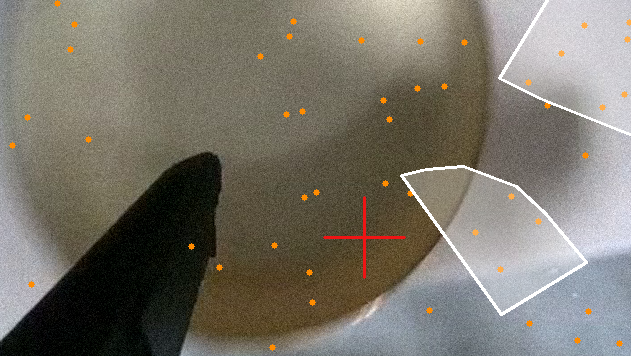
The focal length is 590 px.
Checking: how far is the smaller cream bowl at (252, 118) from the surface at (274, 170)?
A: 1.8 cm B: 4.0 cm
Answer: A
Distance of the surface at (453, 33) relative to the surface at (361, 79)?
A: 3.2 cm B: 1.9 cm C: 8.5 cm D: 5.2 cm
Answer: A
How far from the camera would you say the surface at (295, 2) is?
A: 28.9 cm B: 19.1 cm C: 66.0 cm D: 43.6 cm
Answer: B
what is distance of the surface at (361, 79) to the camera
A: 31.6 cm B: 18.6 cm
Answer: B
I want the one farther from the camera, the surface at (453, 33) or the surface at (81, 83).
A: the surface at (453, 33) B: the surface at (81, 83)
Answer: B
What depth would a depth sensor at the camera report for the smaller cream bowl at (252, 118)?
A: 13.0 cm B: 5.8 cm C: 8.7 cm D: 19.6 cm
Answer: D
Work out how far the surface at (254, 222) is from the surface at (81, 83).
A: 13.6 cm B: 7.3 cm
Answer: B
